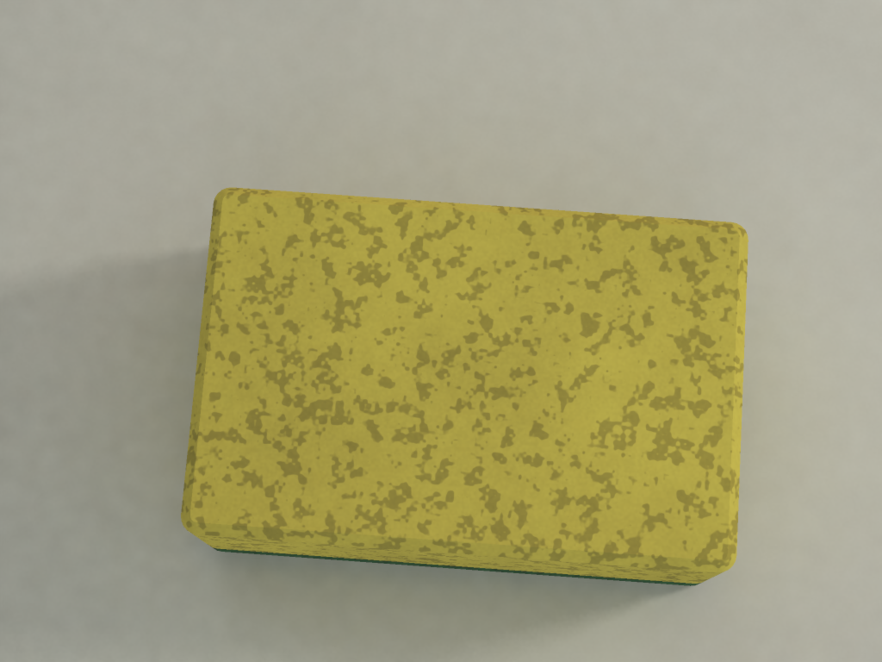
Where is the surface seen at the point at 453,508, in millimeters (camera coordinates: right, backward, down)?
(2, -323, 33)

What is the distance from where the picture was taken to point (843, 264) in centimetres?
37.3

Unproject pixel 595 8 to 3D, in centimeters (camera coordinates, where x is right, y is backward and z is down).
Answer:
(3.4, -38.6, -7.1)

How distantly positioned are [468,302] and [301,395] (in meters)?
0.036

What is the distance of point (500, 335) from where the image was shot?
0.330 meters

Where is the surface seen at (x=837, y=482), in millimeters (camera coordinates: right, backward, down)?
(83, -364, 32)

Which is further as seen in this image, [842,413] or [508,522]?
[842,413]

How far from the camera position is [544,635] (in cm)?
35.7

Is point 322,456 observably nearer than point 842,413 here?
Yes

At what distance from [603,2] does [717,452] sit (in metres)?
0.115

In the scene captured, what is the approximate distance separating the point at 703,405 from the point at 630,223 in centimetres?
3.8

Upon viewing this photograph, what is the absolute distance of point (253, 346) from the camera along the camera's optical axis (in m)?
0.329

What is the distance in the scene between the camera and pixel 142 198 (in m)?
0.377

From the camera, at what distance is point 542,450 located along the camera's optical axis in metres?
0.325

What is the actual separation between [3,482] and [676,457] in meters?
0.141

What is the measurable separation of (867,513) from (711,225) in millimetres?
74

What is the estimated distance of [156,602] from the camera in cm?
35.9

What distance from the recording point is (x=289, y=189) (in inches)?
14.85

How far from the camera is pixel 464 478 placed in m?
0.324
